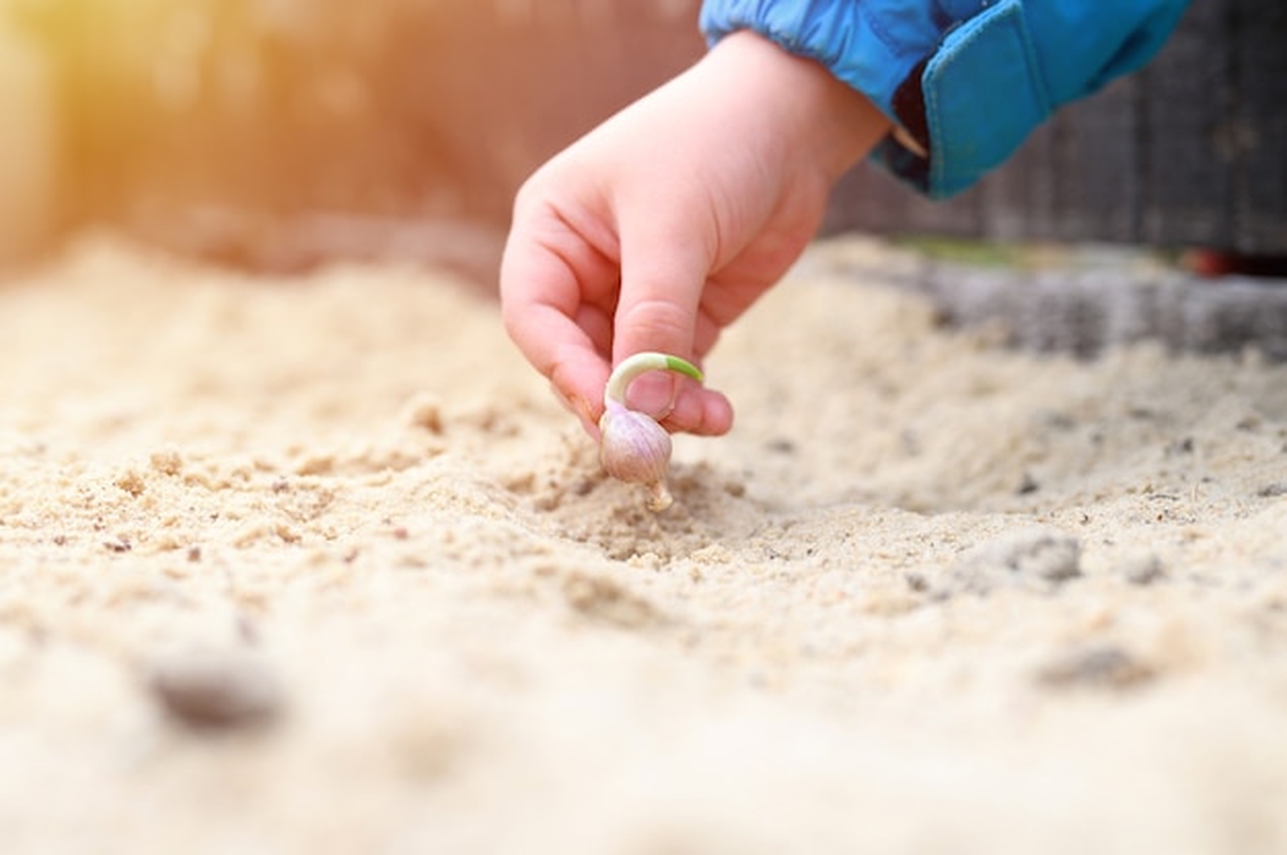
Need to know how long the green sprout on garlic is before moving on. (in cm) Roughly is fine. 4 cm, roughly.
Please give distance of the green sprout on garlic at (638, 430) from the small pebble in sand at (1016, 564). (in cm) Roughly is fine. About 11 cm apart.
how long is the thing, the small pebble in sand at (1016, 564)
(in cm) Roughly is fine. Roughly 3 cm at its longest.
